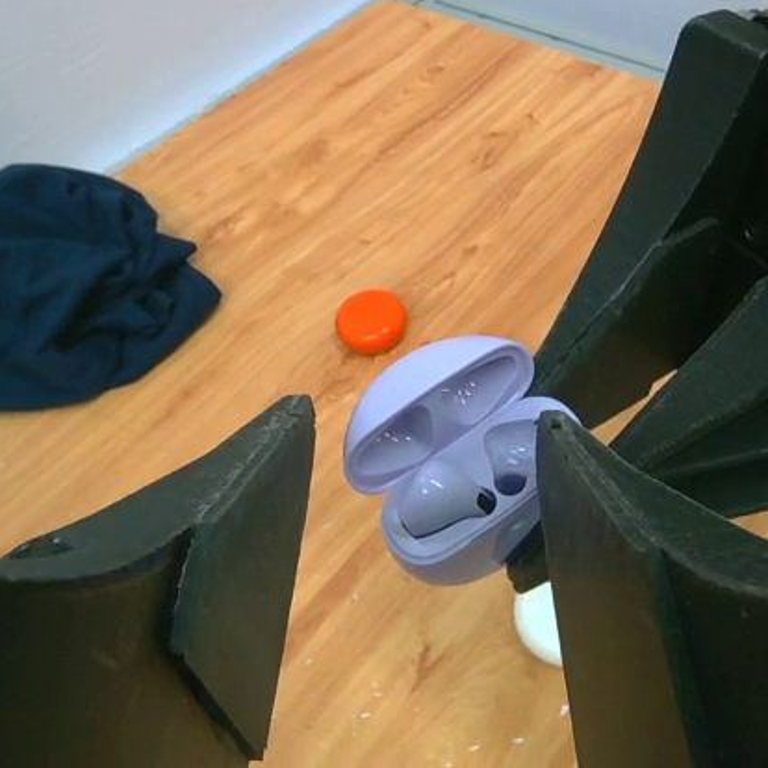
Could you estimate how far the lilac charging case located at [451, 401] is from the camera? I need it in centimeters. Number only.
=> 15.4
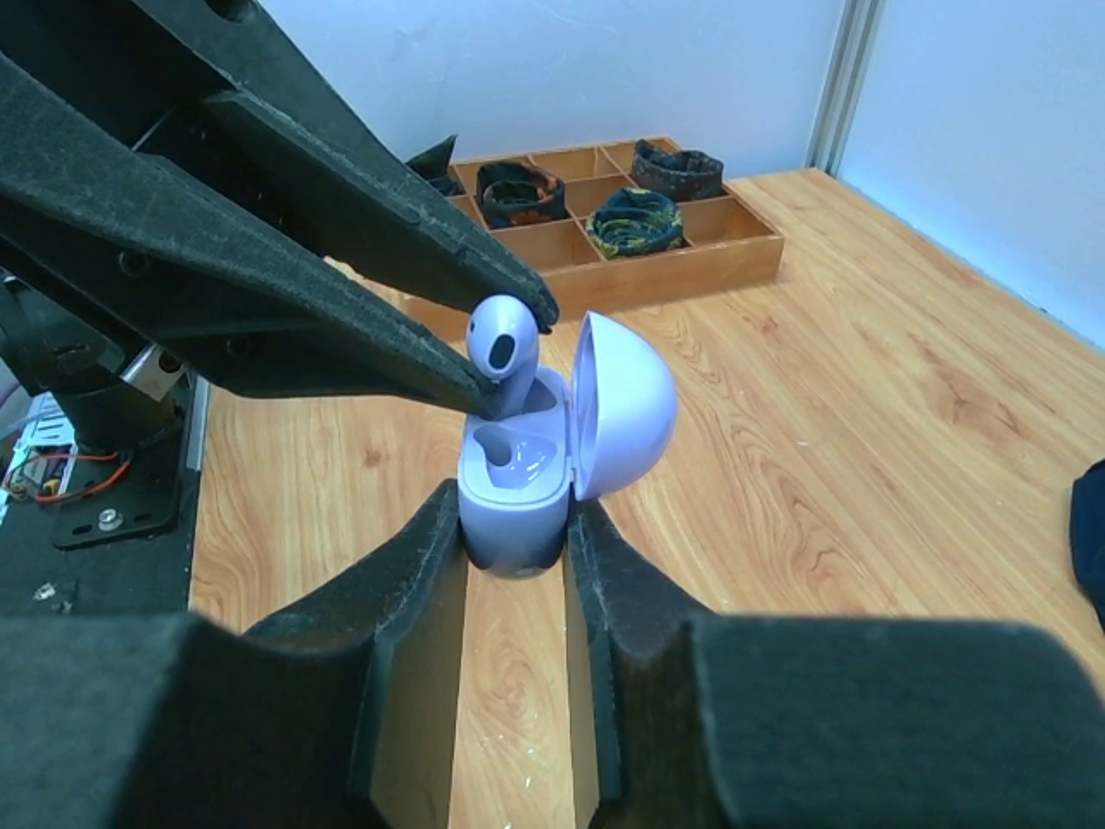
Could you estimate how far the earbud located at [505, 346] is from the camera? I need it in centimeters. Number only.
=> 11.9
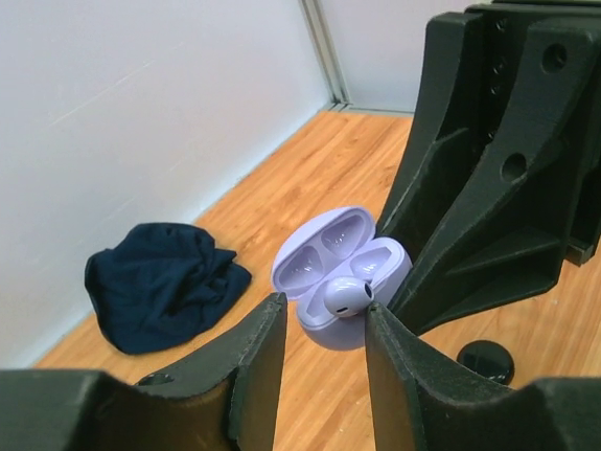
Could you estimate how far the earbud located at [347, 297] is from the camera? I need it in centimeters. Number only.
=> 14.1
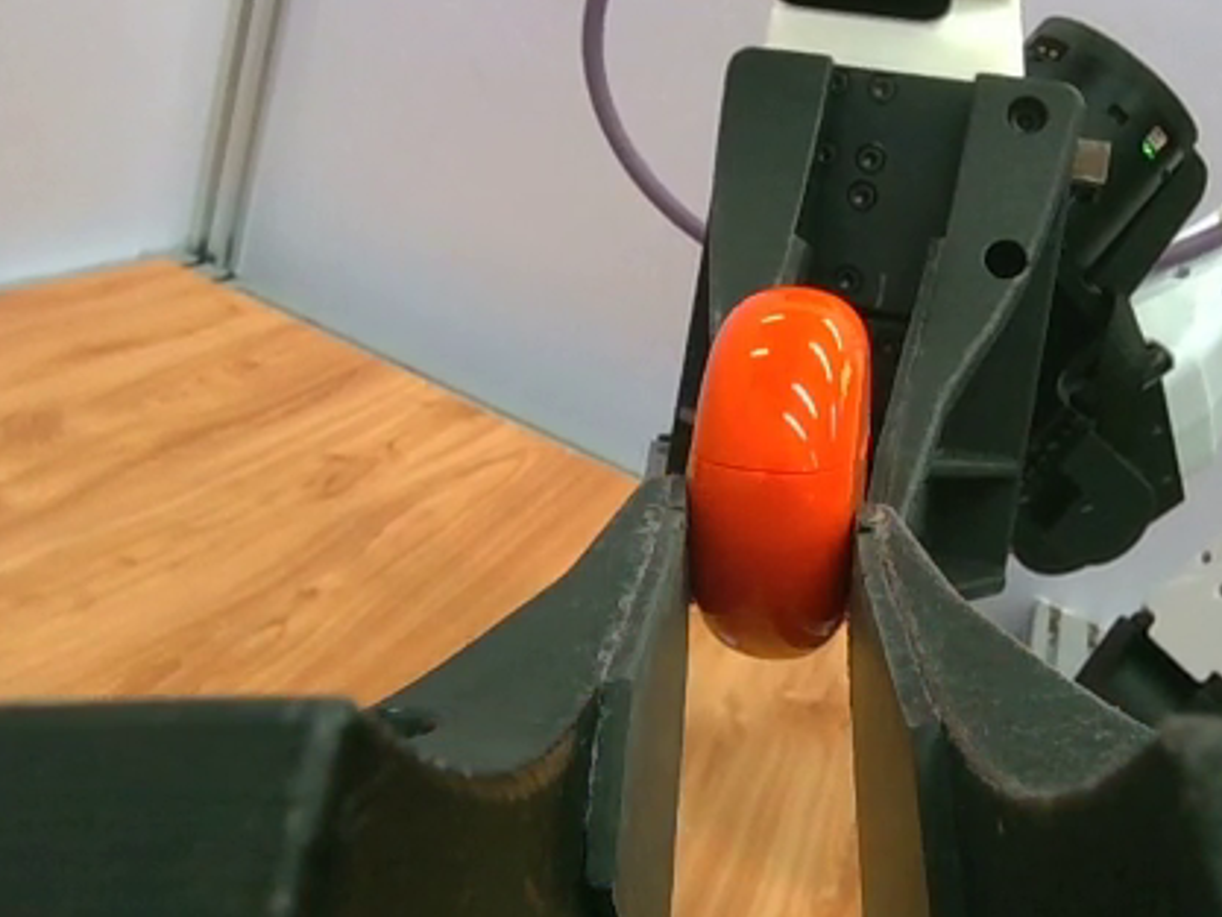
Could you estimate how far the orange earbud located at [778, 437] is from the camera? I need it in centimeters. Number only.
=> 13.1
